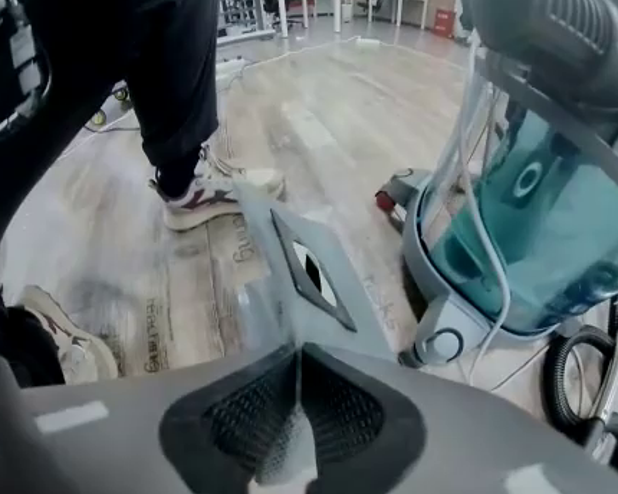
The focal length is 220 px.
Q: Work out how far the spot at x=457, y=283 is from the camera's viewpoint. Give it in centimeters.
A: about 24.7cm
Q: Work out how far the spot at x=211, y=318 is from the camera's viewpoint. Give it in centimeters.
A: about 34.6cm
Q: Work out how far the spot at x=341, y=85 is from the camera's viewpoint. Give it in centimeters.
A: about 87.9cm
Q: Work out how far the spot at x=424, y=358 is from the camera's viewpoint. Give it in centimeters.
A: about 24.6cm
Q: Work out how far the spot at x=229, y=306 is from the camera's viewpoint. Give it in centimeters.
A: about 35.7cm
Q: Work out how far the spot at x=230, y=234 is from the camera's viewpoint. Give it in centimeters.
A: about 43.8cm
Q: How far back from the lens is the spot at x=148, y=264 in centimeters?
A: about 40.7cm
